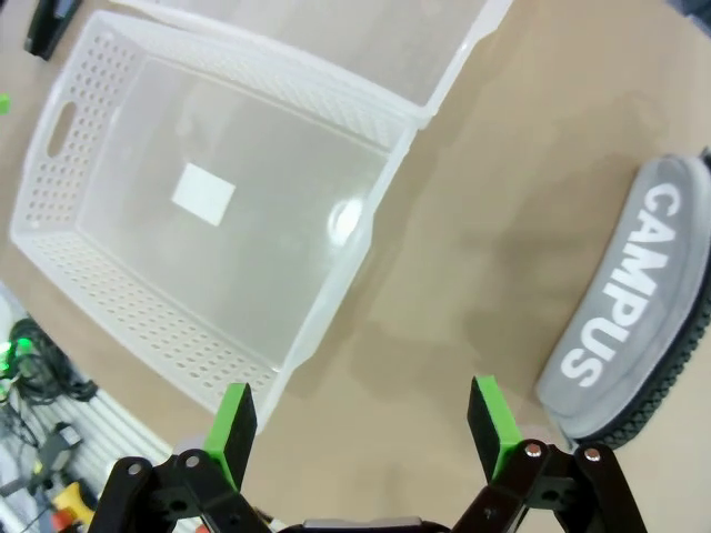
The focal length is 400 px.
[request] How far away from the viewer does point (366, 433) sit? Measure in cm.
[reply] 29.8cm
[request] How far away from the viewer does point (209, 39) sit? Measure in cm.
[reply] 21.9cm
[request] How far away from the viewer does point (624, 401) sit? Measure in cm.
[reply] 17.7cm
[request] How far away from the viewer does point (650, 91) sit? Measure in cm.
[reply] 23.4cm
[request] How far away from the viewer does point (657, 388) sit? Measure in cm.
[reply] 16.7cm
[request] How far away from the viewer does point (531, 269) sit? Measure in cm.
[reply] 26.5cm
